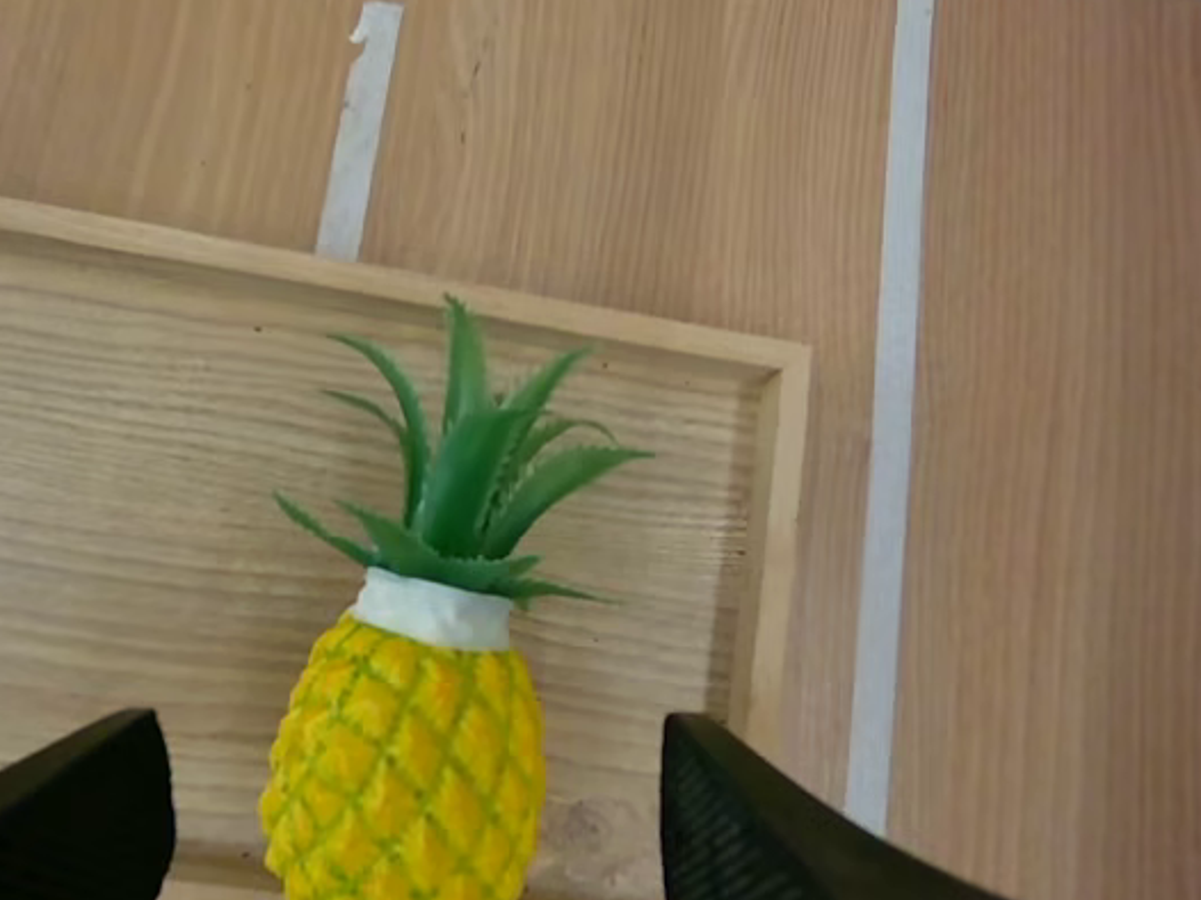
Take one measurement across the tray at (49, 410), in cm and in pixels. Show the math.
Real size ≈ 15.4 cm
Edges: (217, 883), (309, 257)
Apparent size = √((309 − 217)² + (883 − 257)²) = 633 px
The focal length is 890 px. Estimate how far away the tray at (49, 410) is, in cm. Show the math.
Depth = focal length × real size / apparent size = 890 × 15.4 / 633 = 21.7 cm
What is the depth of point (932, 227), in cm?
26.4
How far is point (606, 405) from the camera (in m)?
0.24
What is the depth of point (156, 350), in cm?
23.1
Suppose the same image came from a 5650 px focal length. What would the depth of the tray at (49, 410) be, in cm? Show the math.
Depth = focal length × real size / apparent size = 5650 × 15.4 / 633 = 137.5 cm
